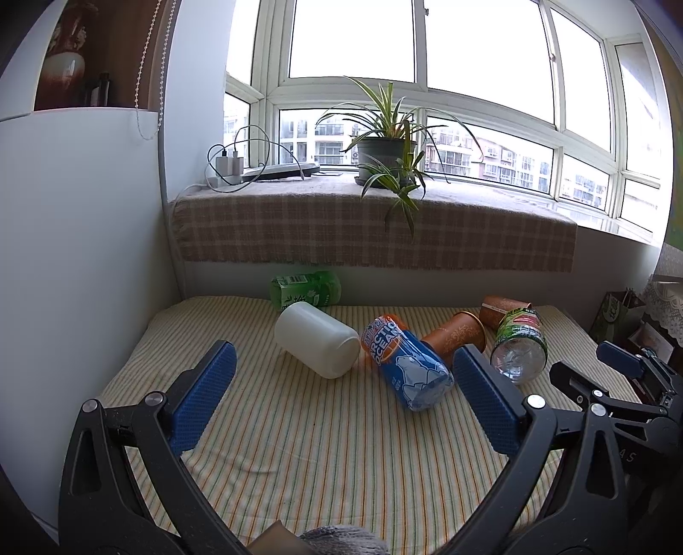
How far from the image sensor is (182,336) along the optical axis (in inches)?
13.88

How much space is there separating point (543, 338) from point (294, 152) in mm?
1201

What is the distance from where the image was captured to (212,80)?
0.508m

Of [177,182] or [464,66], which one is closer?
[177,182]

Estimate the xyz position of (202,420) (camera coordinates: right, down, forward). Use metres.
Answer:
(-0.049, 0.053, 0.072)

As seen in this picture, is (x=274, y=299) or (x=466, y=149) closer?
(x=274, y=299)

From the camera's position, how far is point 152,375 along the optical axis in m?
0.267

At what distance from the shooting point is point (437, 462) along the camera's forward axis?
0.200 meters

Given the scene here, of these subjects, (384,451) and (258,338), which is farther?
(258,338)

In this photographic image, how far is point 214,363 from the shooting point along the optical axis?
87mm

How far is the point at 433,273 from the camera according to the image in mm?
494

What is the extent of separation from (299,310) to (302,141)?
104.3 cm

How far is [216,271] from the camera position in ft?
1.642

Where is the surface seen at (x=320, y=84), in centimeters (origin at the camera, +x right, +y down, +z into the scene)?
(-9.5, -83.1, 95.9)

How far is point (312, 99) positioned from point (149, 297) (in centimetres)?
102.3

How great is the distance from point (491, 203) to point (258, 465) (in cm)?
58.6

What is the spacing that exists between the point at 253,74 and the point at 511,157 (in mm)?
1356

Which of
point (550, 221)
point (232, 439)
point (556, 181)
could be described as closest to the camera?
point (232, 439)

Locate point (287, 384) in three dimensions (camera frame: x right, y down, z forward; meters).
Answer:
(-0.068, 0.141, 0.301)

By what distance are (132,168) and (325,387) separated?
0.481 m

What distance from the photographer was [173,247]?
479mm

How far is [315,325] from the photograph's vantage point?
30.6cm

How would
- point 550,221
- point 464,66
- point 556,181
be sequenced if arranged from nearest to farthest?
1. point 550,221
2. point 464,66
3. point 556,181
